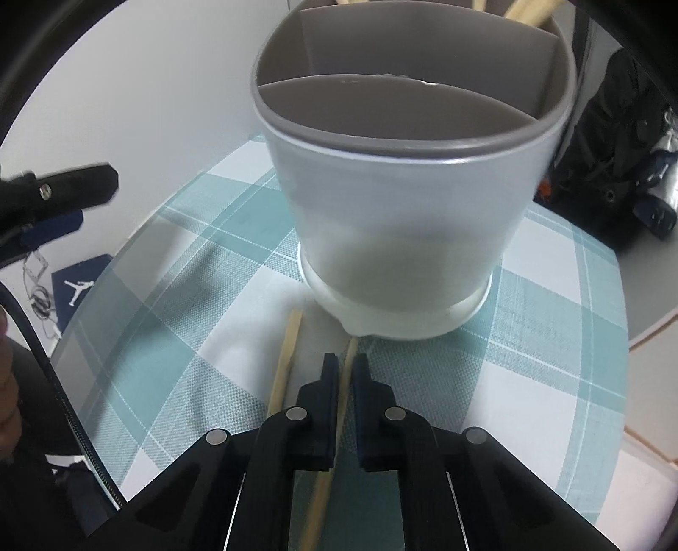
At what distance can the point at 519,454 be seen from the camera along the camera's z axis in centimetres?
9.1

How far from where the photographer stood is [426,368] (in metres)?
0.120

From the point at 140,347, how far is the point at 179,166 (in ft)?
0.641

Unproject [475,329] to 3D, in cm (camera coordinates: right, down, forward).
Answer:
(7.0, 1.9, 12.9)

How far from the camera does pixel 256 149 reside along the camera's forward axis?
0.240 m

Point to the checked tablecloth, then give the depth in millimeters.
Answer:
(551, 322), 127 millimeters

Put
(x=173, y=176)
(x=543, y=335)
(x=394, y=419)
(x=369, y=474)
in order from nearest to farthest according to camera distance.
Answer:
1. (x=394, y=419)
2. (x=369, y=474)
3. (x=543, y=335)
4. (x=173, y=176)

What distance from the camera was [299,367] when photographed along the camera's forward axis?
0.123m

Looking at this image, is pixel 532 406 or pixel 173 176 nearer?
pixel 532 406

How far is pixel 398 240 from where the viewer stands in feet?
0.217

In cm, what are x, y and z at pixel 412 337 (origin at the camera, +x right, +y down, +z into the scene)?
(3.0, 1.9, 11.5)

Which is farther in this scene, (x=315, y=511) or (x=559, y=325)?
(x=559, y=325)

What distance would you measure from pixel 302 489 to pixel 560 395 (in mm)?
145

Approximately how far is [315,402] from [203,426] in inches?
2.77

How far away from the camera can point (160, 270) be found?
160mm

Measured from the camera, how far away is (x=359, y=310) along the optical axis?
113 millimetres

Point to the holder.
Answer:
(403, 203)

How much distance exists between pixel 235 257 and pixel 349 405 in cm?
11.7

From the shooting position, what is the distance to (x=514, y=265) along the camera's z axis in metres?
0.151
